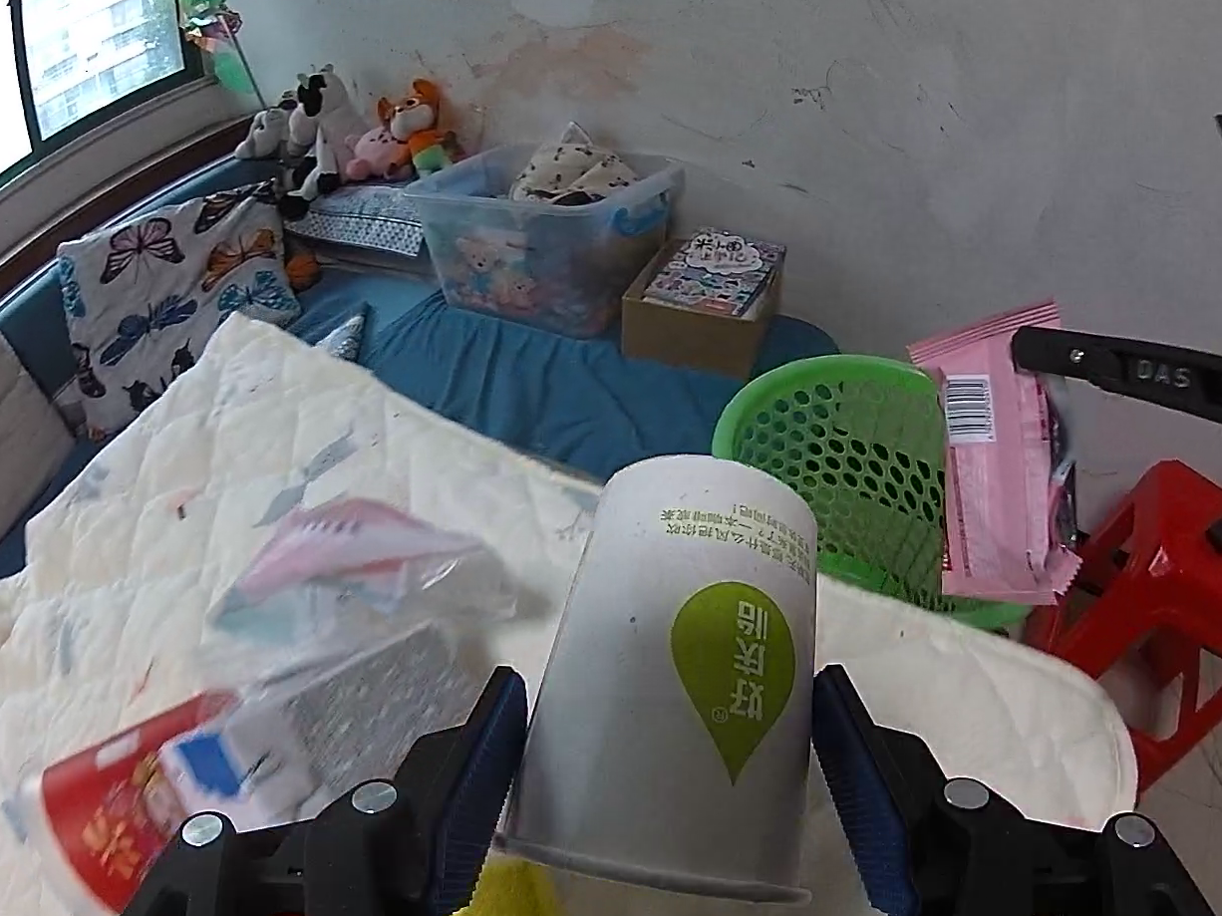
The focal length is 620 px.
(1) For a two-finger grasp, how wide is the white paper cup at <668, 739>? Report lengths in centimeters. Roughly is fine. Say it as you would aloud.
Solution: five centimetres
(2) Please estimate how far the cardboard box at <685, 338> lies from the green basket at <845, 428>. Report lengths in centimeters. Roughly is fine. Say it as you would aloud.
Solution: forty-three centimetres
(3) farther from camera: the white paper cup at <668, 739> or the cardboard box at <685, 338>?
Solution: the cardboard box
